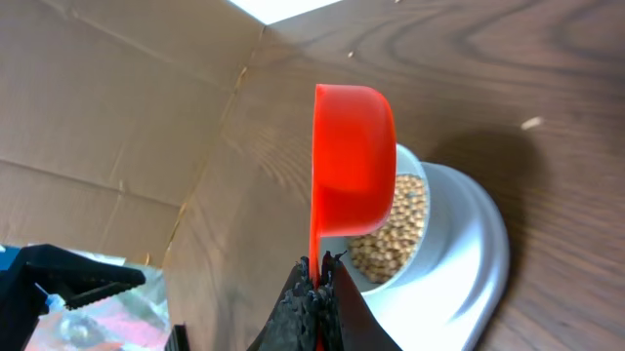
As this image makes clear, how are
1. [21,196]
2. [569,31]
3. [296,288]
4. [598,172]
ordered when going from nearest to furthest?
1. [296,288]
2. [598,172]
3. [569,31]
4. [21,196]

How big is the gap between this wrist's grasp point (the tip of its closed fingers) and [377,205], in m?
0.033

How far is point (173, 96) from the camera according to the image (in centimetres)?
87.7

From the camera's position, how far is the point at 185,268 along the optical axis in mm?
803

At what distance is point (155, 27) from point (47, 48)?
24.3 cm

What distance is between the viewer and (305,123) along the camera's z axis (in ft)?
1.783

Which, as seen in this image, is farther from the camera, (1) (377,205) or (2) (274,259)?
(2) (274,259)

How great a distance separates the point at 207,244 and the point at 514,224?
64.2 centimetres

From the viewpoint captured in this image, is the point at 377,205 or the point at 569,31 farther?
the point at 569,31

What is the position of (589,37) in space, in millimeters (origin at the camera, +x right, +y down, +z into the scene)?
(210, -103, 236)

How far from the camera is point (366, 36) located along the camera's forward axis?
48.0cm

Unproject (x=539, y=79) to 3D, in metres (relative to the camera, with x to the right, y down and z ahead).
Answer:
(0.187, -0.077, 0.255)

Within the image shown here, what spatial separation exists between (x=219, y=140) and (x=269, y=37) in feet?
1.054

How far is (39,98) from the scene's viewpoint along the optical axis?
0.744 m

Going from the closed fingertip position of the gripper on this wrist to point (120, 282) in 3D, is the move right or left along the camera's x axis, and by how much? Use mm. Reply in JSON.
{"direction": "left", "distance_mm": 152}

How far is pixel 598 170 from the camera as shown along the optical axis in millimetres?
206

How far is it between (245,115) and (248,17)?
321 mm

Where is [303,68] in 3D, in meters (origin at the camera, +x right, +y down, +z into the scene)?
(-0.012, -0.207, 0.623)

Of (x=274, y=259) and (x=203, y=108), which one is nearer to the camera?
(x=274, y=259)

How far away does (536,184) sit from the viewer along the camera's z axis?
0.760ft

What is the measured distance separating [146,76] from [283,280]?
0.688 m

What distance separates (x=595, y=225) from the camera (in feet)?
0.651

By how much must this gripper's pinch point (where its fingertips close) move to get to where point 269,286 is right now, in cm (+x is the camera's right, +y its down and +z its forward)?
(-6.0, 13.2, 37.5)

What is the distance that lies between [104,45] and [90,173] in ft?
1.082

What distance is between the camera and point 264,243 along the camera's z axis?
0.521m

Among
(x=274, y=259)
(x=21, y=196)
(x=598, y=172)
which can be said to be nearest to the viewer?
(x=598, y=172)

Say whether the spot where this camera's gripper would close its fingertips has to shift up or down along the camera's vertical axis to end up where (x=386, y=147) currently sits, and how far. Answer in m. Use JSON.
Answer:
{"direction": "up", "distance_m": 0.043}
